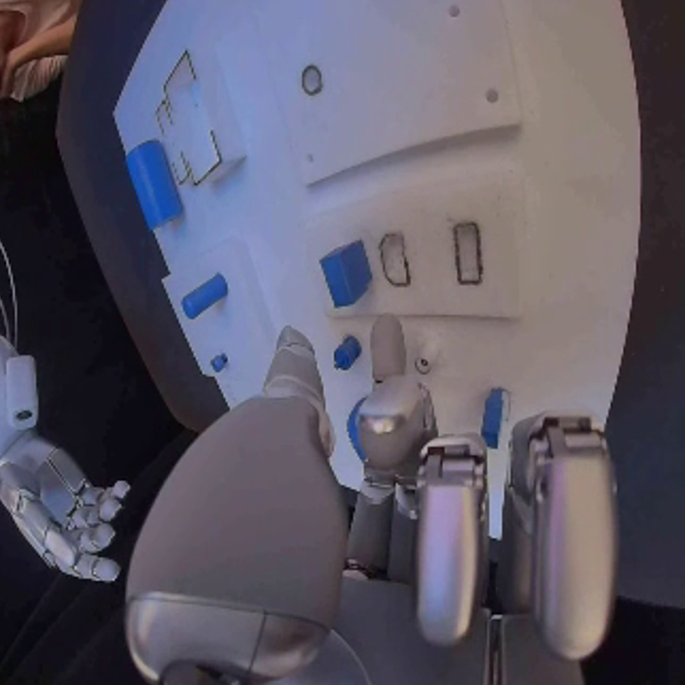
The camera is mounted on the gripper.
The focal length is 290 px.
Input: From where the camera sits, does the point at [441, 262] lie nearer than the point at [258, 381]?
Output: Yes.
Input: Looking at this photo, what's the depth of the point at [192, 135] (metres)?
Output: 0.160 m.
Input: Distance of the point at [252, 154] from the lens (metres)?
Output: 0.164 m.
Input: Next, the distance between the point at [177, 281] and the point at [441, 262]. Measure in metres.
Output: 0.226 m.
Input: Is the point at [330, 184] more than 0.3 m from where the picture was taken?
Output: No.
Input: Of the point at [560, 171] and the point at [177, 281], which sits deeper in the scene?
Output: The point at [177, 281].
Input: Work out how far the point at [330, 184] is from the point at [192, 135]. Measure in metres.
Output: 0.099 m.
